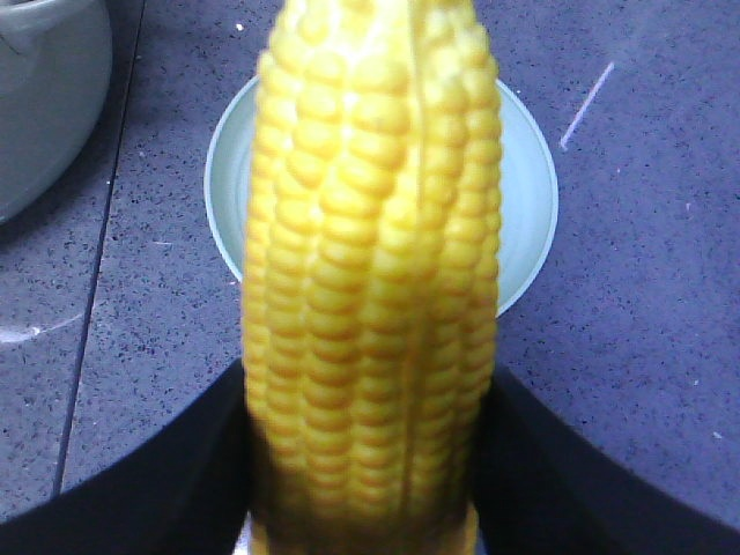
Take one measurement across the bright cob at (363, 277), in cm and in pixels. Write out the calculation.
Physical size ≈ 4.1 cm
Edge pixels: (245, 277), (496, 277)
Size in the image = 496 − 245 = 251 px
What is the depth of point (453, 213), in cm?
8.5
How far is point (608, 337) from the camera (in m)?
0.325
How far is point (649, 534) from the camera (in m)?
0.063
